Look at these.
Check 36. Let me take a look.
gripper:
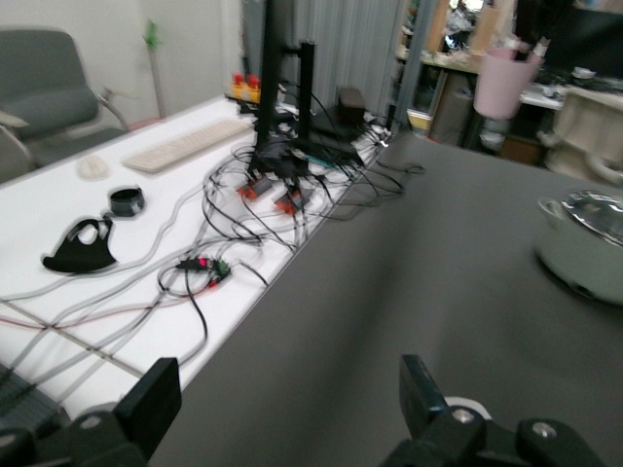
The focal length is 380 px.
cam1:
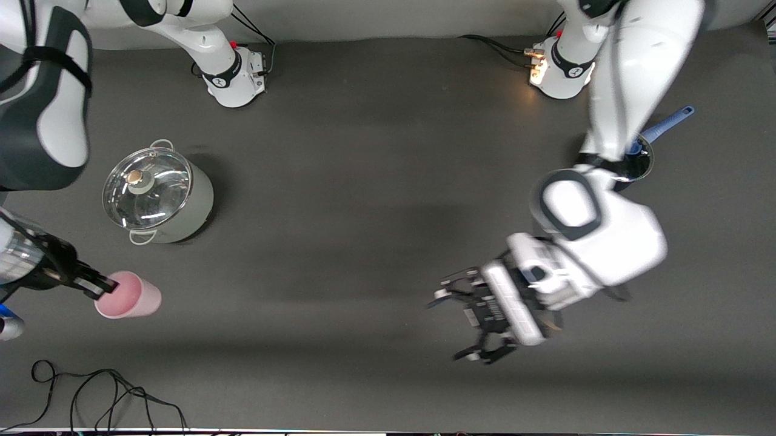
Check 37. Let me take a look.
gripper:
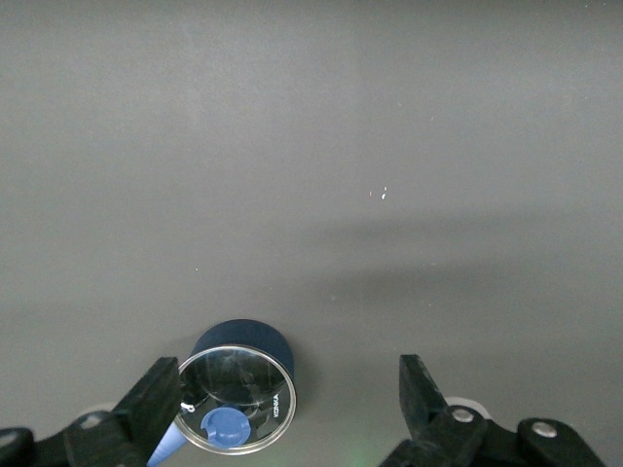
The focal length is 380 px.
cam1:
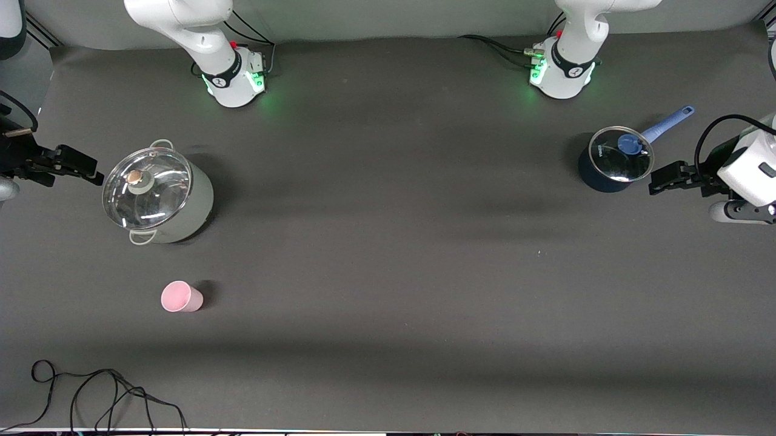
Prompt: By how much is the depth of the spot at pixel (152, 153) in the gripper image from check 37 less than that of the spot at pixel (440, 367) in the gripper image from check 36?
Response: 88 mm.

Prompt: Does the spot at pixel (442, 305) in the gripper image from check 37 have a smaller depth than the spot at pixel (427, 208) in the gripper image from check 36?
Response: Yes.

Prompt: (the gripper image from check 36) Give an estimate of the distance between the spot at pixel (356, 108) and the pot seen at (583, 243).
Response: 779 mm.

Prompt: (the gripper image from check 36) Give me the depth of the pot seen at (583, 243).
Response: 717 mm.

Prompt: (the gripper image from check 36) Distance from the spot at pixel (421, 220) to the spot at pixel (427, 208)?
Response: 65 mm.

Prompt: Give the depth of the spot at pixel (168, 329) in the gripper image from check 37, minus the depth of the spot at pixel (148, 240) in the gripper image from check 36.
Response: -207 mm.

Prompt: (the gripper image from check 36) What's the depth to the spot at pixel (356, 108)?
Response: 1240 mm.

